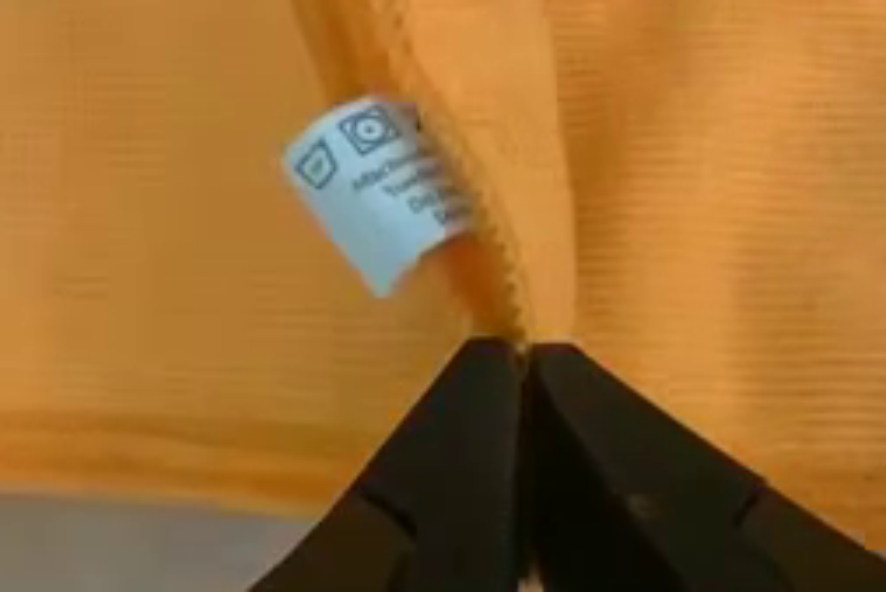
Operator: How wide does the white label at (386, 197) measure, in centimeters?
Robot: 1.5 centimeters
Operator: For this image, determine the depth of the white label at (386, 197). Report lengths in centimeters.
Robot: 12.2 centimeters
